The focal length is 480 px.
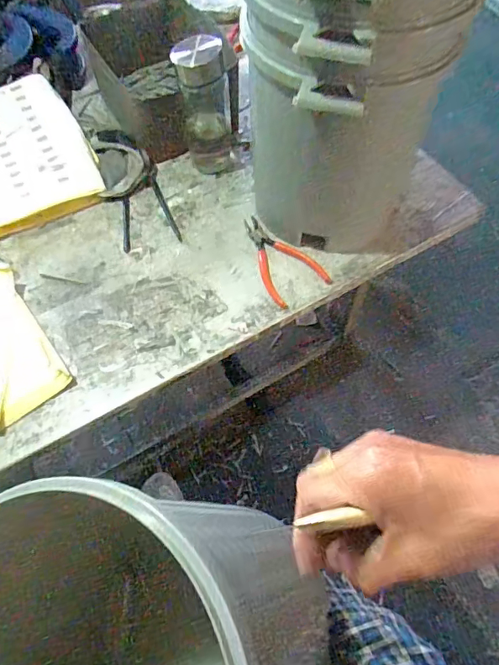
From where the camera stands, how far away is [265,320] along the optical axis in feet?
2.051

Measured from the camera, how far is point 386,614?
0.467 m

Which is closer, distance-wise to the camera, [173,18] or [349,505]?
[349,505]

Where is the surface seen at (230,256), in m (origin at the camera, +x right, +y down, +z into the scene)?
(-0.027, -0.107, 0.679)

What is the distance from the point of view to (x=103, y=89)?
0.859 meters

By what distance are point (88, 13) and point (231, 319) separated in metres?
0.632

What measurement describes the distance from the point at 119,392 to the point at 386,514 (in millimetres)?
419

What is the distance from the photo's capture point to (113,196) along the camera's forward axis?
0.741 m

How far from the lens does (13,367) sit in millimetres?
591

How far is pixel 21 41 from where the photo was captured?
862 millimetres

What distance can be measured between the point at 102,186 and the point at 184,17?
344mm

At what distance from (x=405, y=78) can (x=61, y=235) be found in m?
0.499

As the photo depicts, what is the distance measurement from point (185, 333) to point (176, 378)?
61mm

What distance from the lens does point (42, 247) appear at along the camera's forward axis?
700 mm

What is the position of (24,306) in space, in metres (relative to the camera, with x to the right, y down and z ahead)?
(-0.297, -0.035, 0.638)

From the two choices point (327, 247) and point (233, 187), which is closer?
point (327, 247)

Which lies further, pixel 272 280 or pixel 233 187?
pixel 233 187

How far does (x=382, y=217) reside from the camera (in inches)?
27.03

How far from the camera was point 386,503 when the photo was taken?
0.220 meters

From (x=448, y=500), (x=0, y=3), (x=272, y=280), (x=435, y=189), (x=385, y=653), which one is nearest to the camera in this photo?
(x=448, y=500)

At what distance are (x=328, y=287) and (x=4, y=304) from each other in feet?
1.404

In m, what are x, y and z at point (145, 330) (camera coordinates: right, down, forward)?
(-0.134, -0.003, 0.624)

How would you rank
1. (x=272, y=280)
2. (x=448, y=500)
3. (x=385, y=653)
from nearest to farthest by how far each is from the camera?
(x=448, y=500) < (x=385, y=653) < (x=272, y=280)
